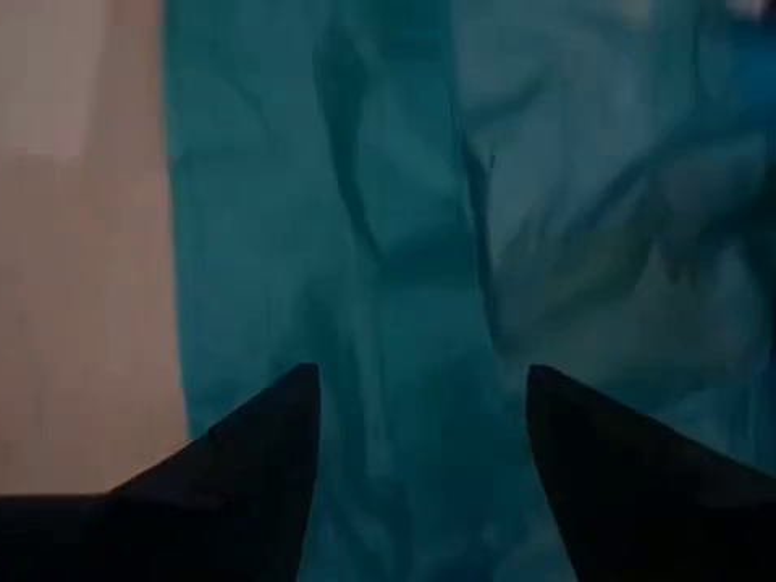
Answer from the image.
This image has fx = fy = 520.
Along the gripper's own axes, the opaque teal-green plastic bag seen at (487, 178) is offset from the fingertips by 1 inch right, 1 inch up and 4 inches forward.
